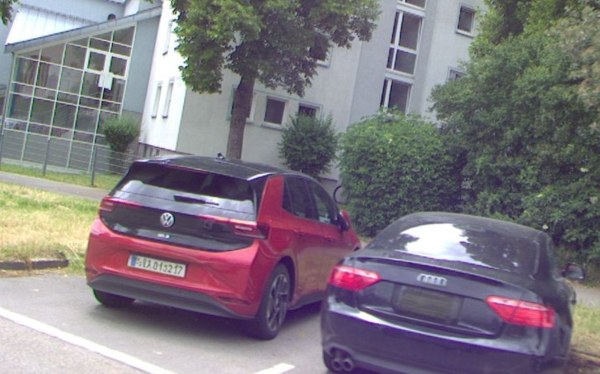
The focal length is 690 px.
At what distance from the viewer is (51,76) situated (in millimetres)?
32159

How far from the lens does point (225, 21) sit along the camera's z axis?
17.1m

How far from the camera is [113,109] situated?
3533 centimetres

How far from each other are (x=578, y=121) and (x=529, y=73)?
1.56 m

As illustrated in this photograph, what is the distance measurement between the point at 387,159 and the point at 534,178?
3.49m

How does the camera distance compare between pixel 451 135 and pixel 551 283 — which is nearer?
pixel 551 283

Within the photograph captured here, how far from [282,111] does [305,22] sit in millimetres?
5303

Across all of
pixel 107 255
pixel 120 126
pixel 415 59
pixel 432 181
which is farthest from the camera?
pixel 120 126

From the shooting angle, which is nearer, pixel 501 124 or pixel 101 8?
pixel 501 124

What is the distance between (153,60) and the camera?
1309 inches

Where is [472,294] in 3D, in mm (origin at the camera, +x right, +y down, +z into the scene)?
(1129, 679, 4452)

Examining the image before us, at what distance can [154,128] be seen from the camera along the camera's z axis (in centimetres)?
2997

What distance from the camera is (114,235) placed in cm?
618

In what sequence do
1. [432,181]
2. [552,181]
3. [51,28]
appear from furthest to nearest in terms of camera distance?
[51,28], [432,181], [552,181]

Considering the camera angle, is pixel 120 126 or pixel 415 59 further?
pixel 120 126

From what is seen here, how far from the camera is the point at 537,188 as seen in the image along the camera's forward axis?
47.6 ft

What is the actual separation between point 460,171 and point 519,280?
1216 centimetres

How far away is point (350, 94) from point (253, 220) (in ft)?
69.7

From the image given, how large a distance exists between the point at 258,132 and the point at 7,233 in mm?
17195

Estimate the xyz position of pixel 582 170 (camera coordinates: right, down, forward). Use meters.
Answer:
(5.93, -0.33, 14.10)

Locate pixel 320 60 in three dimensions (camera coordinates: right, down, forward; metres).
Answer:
(0.81, -4.60, 26.28)

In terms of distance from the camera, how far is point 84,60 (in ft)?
106

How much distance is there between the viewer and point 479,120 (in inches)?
615
